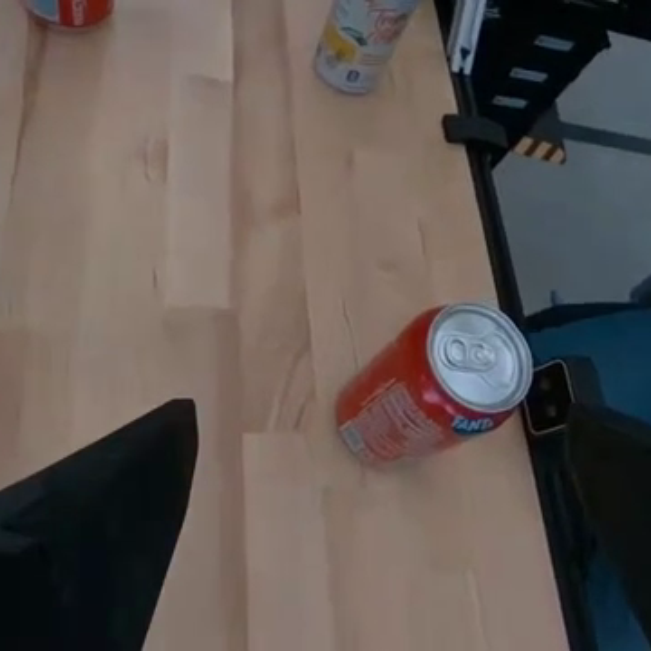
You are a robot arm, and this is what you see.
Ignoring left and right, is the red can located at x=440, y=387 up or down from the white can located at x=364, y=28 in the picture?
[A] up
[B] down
B
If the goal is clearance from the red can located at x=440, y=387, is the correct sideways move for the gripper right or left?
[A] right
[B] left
B
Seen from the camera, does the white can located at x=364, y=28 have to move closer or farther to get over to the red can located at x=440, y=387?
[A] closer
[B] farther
A
